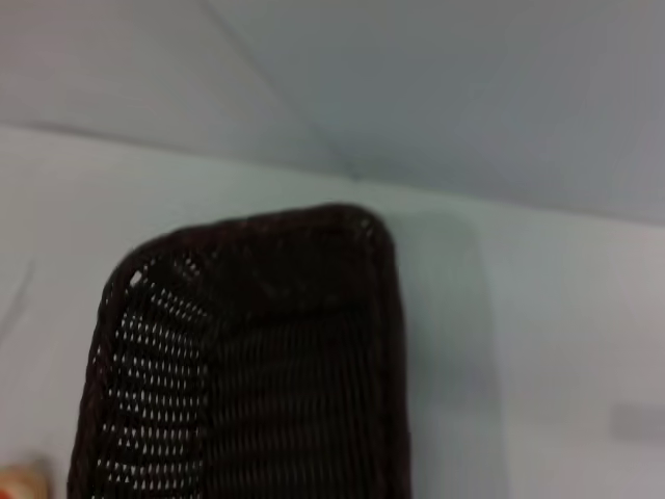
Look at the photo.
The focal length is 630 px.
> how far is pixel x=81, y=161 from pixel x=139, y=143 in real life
about 0.075 m
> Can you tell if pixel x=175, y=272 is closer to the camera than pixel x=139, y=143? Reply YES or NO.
YES
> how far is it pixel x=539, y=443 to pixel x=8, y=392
about 0.446 m
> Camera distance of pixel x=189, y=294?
about 0.443 m
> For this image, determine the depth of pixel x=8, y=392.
about 0.553 m
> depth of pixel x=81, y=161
about 0.642 m
